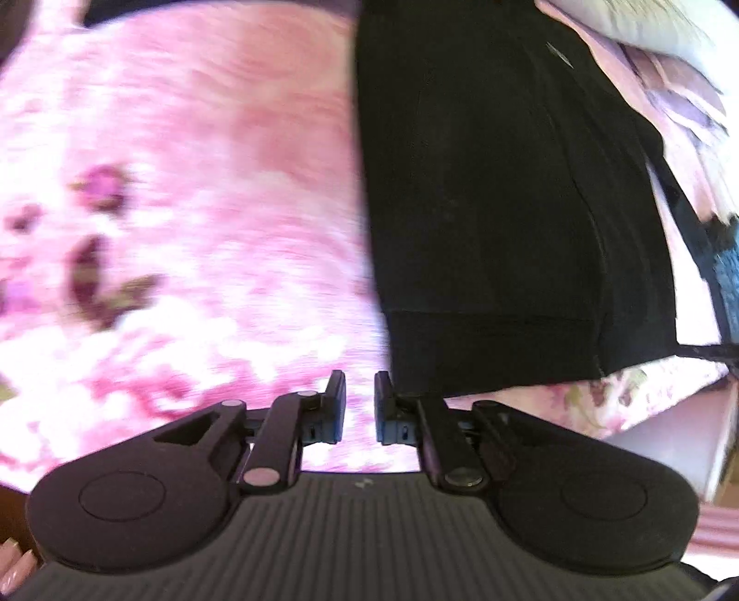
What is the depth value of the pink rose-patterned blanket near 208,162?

7.8 in

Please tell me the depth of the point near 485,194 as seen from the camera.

10.1 in

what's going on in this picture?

a gripper is held over a pink floral bedspread with a black piece of clothing laid out on it.

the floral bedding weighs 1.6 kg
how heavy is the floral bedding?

1.6 kg

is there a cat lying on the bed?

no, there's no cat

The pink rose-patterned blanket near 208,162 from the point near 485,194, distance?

8.1 in

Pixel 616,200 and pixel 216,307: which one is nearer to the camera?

pixel 216,307

